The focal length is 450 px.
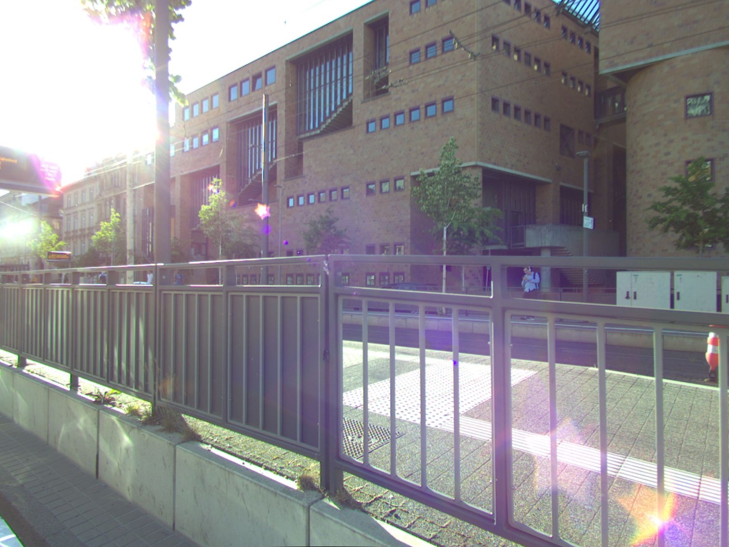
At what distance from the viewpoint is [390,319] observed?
13501 mm

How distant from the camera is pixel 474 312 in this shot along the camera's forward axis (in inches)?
596

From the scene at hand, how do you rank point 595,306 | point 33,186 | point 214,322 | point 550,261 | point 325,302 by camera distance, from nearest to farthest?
point 33,186 → point 595,306 → point 214,322 → point 325,302 → point 550,261

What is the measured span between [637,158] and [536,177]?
642 cm

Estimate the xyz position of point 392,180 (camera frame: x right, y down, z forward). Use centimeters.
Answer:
(188, -628, 3170)

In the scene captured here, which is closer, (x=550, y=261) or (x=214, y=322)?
(x=214, y=322)

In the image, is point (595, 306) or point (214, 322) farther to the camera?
point (214, 322)

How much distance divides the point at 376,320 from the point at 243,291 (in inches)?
461

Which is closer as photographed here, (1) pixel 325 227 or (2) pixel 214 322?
(2) pixel 214 322

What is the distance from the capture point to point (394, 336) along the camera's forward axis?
1158cm

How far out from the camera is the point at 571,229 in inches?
1235

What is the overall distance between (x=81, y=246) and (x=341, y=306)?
62.8 m

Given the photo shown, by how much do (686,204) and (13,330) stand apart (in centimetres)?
2405

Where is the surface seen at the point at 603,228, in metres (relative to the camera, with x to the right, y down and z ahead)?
(19.57, -3.58, 38.99)

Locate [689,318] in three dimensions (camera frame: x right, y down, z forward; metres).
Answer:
(7.83, 1.07, 11.66)

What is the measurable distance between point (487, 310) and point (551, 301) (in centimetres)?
192

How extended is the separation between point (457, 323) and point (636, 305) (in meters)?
4.55

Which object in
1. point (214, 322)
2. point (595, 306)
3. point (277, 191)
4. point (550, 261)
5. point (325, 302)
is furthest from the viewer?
point (277, 191)

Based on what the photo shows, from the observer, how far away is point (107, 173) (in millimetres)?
58610

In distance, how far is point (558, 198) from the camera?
3394 cm

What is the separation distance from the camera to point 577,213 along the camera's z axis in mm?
38476

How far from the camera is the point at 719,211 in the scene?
19436 millimetres

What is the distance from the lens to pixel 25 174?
8.32 meters
